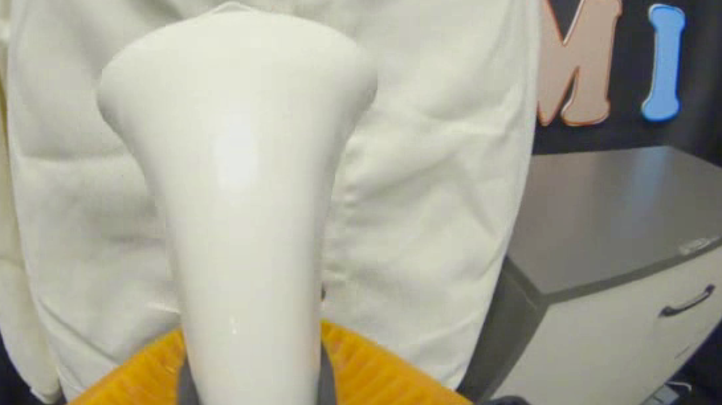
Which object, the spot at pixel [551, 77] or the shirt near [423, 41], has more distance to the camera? spot at pixel [551, 77]
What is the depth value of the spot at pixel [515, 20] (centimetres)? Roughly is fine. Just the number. 26
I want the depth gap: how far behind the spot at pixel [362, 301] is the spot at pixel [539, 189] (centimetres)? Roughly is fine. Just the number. 20
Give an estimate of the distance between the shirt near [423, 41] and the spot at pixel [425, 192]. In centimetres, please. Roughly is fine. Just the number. 11
